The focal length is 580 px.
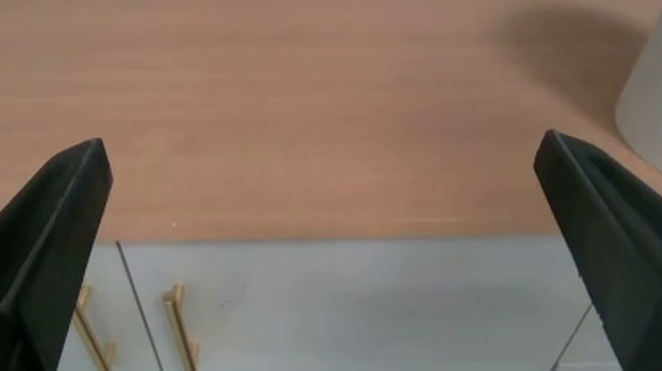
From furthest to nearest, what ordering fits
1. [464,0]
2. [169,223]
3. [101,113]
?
[464,0], [101,113], [169,223]

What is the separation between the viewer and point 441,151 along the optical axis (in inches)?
18.55

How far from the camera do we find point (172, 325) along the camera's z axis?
1.552 feet

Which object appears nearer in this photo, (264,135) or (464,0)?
(264,135)

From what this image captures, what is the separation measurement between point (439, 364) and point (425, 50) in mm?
318

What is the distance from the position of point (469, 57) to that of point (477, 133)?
0.124 metres

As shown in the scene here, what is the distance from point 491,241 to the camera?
428 millimetres

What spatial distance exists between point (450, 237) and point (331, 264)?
0.291ft

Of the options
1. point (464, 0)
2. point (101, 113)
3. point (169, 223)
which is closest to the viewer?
point (169, 223)

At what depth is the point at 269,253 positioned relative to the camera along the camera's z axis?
41.7cm

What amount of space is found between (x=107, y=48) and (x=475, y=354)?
480mm

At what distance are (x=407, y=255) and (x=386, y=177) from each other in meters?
0.061

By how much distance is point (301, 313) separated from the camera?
49.5 centimetres

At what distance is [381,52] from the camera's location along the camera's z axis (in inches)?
22.85

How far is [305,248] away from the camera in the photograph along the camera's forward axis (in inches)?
16.39

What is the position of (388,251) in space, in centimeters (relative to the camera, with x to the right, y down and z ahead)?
(4.0, 4.9, 42.7)

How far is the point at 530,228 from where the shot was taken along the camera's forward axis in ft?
1.377

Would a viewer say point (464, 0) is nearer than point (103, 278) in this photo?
No

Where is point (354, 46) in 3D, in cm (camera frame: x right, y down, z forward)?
(2.2, -14.1, 58.7)

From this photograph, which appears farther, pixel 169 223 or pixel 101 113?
pixel 101 113

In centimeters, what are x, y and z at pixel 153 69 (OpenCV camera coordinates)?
(-17.3, -11.1, 54.1)

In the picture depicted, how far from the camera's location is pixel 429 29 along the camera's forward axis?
0.618 metres

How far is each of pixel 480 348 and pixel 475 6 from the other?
37.4cm
